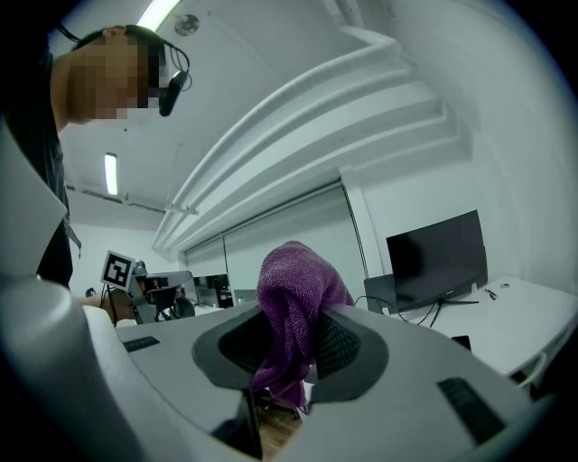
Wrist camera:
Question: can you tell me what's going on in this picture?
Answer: a gripper is holding up a cloth over a grey table in a white room, with a person standing at the left and monitors in the background.

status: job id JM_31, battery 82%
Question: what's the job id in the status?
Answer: it's JM_31

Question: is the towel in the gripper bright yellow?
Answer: no, the towel in the gripper is purple.

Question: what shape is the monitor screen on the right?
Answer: rectangular

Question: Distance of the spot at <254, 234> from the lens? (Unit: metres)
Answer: Approximately 1.57 m.

